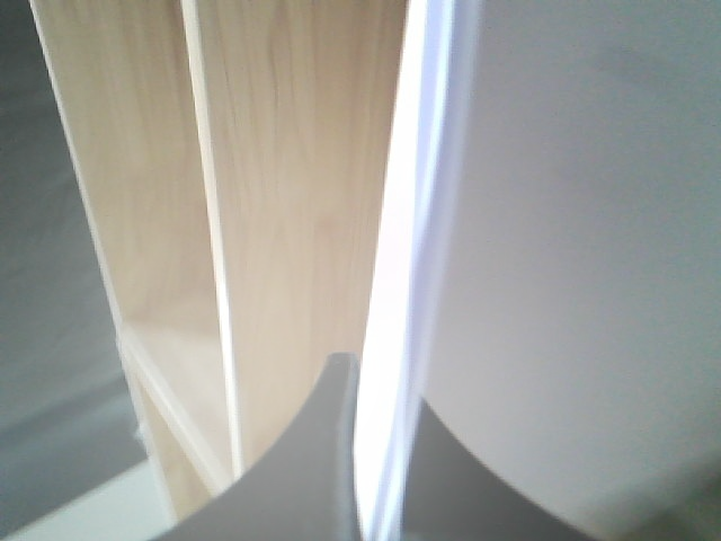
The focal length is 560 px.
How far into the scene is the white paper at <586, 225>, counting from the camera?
0.20 m
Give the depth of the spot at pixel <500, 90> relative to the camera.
0.17 m
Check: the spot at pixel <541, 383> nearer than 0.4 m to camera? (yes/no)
yes
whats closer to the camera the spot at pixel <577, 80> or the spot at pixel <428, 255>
the spot at pixel <577, 80>
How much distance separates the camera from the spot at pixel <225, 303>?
0.35 m
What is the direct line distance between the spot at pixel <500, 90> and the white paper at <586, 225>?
0.06 m
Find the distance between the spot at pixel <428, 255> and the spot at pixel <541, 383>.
0.07 m
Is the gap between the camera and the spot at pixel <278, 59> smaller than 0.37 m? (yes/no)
yes
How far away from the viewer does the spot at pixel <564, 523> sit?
0.06 m
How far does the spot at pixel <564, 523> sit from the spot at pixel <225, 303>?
0.30 m
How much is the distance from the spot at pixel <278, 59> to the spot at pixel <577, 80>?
0.16 m
